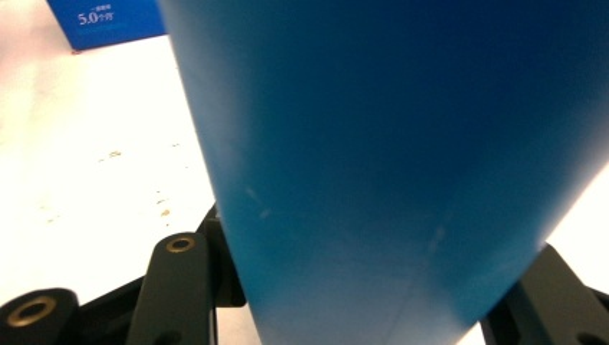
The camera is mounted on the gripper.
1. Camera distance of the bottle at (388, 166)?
41 mm
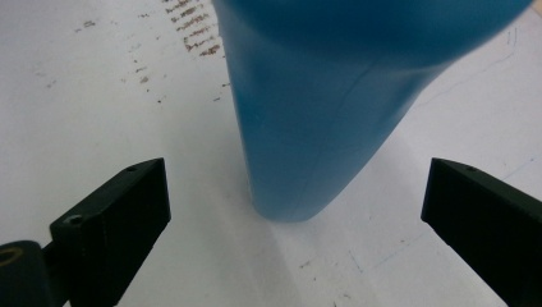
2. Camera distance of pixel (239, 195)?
179 mm
